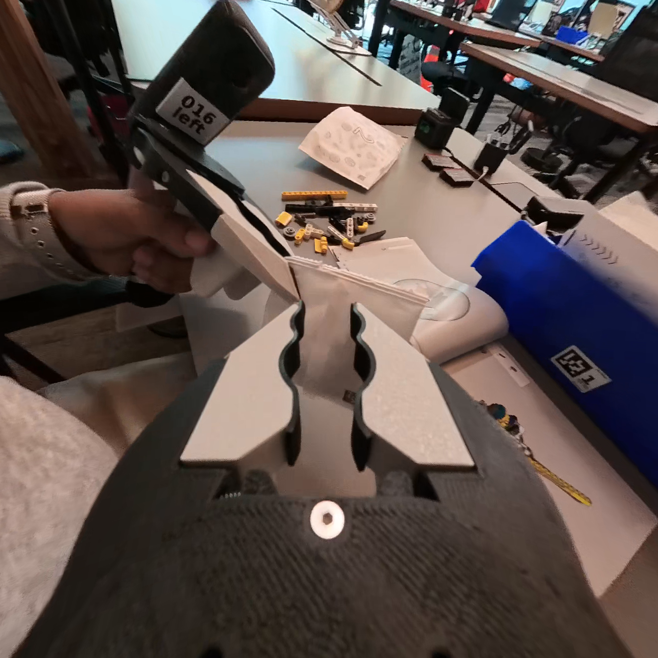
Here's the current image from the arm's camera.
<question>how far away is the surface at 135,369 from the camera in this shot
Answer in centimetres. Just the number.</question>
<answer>28</answer>
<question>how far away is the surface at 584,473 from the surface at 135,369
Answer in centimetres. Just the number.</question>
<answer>42</answer>
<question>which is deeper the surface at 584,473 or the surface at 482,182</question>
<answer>surface at 482,182</answer>
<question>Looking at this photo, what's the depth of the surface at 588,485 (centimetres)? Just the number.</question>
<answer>23</answer>
